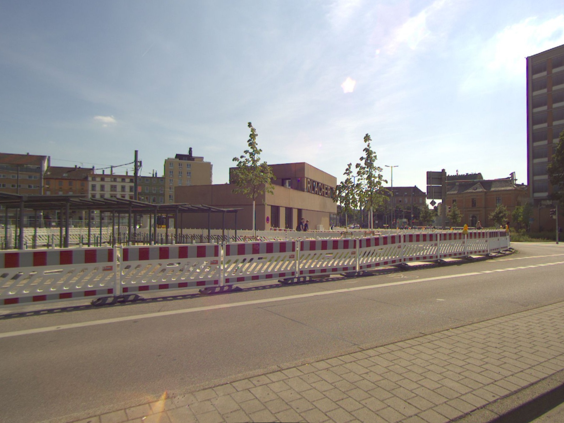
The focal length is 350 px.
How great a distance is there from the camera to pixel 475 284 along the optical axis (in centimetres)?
790

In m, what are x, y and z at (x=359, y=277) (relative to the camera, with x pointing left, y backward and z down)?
(-2.15, -9.67, 1.77)

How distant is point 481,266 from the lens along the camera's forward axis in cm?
1124

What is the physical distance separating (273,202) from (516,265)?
1972 cm

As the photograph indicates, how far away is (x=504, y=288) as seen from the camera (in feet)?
24.3

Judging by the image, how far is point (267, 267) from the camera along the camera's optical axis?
35.1ft

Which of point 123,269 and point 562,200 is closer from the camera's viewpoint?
point 123,269

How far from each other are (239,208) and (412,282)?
20.8m

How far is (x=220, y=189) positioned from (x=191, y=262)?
17539mm

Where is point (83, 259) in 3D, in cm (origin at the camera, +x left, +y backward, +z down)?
(377, -652, 88)

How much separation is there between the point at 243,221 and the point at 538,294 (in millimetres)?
22710

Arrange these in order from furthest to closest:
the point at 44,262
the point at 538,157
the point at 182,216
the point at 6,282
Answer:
1. the point at 538,157
2. the point at 182,216
3. the point at 6,282
4. the point at 44,262

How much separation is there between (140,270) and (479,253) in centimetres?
1345

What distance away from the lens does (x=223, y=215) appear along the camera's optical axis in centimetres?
2871

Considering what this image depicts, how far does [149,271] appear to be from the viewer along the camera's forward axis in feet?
32.9

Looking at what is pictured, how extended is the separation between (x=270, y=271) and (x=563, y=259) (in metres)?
11.5

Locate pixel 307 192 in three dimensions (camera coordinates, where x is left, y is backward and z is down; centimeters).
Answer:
(-273, -3714, -191)

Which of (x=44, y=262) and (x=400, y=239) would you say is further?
(x=400, y=239)

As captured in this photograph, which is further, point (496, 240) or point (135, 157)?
point (135, 157)

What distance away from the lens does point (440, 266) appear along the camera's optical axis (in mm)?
11377

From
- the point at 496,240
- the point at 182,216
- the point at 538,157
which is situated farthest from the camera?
the point at 538,157

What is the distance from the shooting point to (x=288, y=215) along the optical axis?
32.8 meters

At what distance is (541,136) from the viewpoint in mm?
76580
